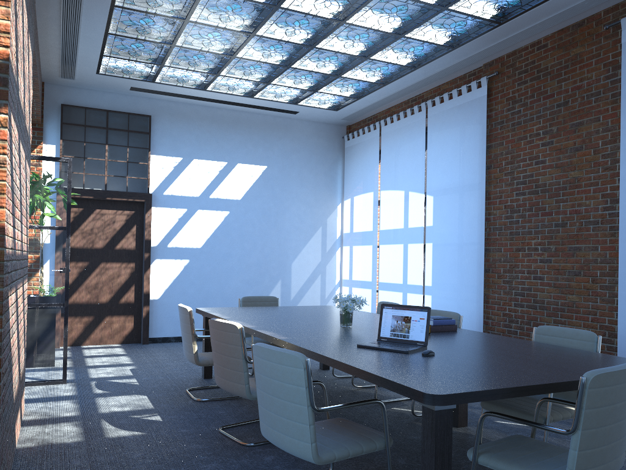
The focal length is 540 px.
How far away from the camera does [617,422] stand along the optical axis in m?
2.56

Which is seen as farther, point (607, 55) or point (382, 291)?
point (382, 291)

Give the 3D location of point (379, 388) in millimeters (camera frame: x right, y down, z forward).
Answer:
(730, 1454, 5962)

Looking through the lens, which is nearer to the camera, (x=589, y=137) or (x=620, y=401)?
(x=620, y=401)

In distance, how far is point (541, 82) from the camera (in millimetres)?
6195

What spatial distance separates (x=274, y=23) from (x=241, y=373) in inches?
157

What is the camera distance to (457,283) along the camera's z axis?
7306 millimetres

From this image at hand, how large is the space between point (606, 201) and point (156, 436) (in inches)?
187

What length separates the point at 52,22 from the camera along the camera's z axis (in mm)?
6062

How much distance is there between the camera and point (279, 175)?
9.82 meters

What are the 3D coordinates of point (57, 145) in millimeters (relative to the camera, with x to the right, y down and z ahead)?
(-3893, -1687, 8263)

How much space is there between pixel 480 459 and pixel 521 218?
13.9 feet

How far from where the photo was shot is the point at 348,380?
20.9 ft

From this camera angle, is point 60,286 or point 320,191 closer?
point 60,286

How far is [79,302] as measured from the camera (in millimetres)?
8449

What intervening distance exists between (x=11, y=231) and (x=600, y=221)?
17.1 feet

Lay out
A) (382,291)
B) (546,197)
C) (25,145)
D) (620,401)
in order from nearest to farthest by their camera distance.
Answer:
(620,401)
(25,145)
(546,197)
(382,291)

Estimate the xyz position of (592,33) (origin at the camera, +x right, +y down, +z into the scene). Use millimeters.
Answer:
(2895, -2308, 5620)

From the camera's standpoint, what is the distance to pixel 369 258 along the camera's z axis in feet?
30.8

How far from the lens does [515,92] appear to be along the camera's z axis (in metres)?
6.56

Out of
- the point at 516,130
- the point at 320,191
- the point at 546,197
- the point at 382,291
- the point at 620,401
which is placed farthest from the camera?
the point at 320,191

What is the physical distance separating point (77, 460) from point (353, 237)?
22.6ft

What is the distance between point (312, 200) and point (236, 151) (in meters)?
1.66
